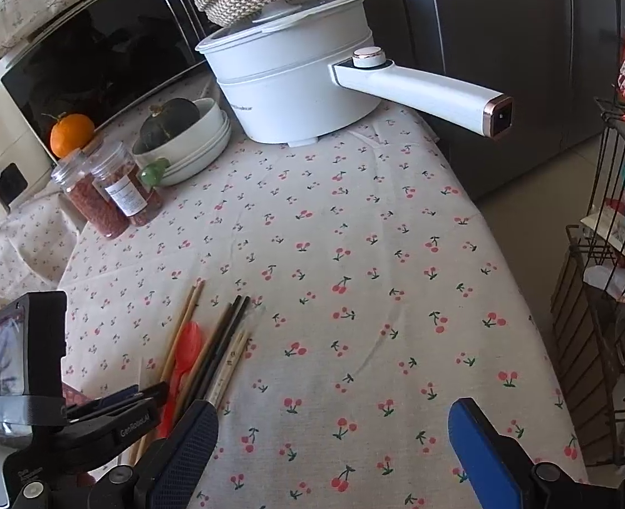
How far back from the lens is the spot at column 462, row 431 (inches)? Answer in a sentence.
The scene depth at the spot at column 462, row 431 is 3.6 inches.
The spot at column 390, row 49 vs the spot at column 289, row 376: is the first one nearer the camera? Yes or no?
No.
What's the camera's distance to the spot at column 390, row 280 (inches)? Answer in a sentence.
The scene depth at the spot at column 390, row 280 is 10.5 inches.
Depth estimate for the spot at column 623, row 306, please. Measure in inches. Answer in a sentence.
The spot at column 623, row 306 sits 9.1 inches from the camera.
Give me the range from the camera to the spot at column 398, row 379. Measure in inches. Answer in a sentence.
The picture puts the spot at column 398, row 379 at a depth of 8.3 inches.
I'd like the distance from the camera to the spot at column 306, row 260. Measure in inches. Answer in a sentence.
Looking through the camera, the spot at column 306, row 260 is about 12.2 inches away.
